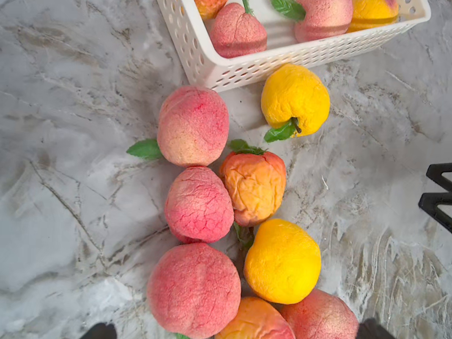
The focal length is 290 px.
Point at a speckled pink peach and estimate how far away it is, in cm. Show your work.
Location: (199, 216)
Edge pixels: (165, 206), (231, 203)
Apparent span = √((231 − 165)² + (206 − 203)²) = 66 px
Real span ≈ 5.3 cm
Depth = focal length × real span ÷ apparent span = 290 × 5.3 ÷ 66 = 23.3 cm
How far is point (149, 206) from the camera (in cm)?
26.6
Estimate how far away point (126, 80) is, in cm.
27.8
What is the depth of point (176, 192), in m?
0.23
